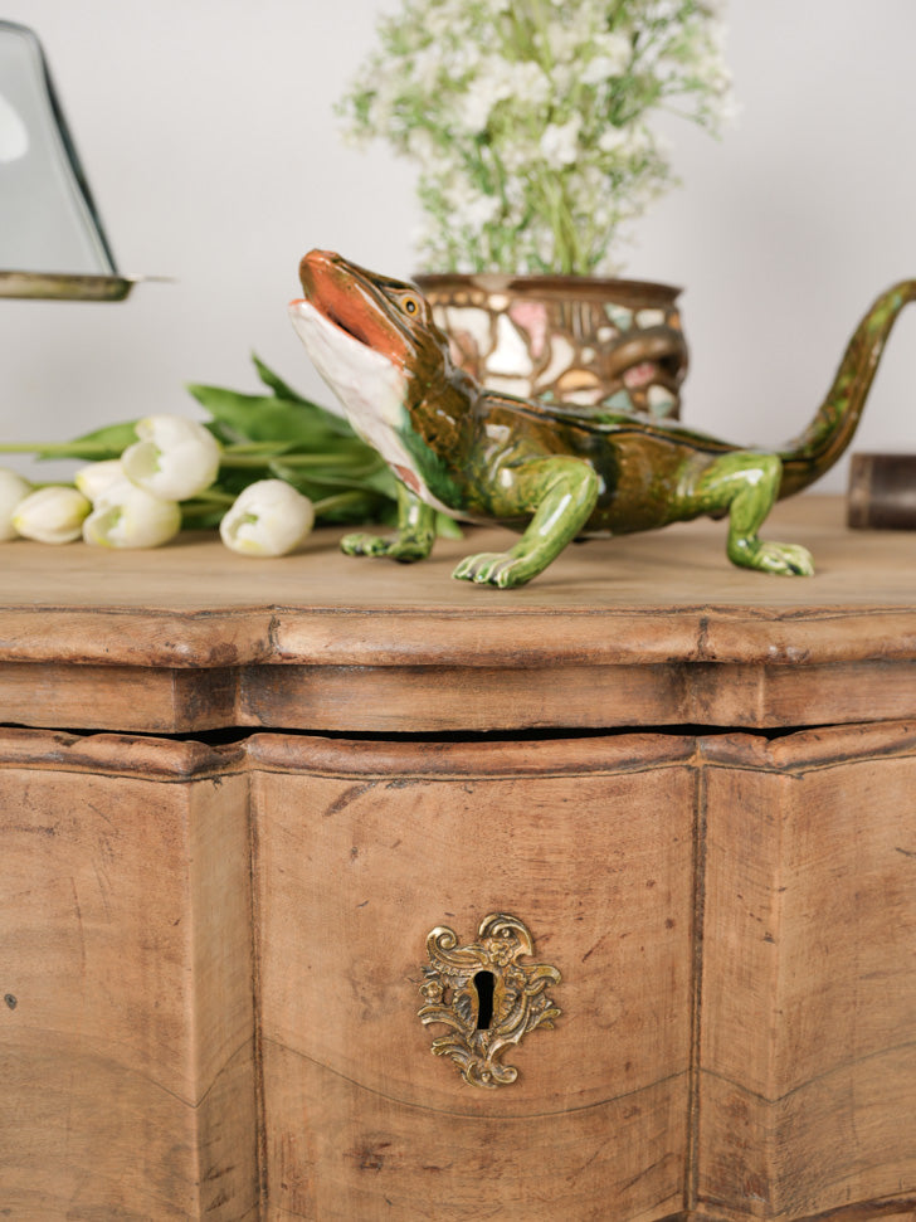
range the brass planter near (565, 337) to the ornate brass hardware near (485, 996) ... 47 cm
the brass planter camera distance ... 116 cm
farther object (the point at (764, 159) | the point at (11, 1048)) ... the point at (764, 159)
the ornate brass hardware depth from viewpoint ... 87 cm
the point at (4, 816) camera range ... 85 cm
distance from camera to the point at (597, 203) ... 121 cm
